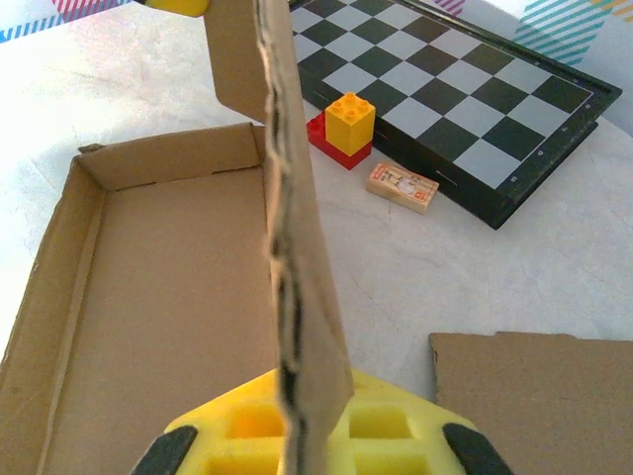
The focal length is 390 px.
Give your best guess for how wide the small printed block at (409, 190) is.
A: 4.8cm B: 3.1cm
B: 3.1cm
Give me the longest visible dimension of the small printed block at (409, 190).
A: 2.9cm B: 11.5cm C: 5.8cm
C: 5.8cm
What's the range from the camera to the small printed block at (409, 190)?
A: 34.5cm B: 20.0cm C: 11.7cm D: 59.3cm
A: 34.5cm
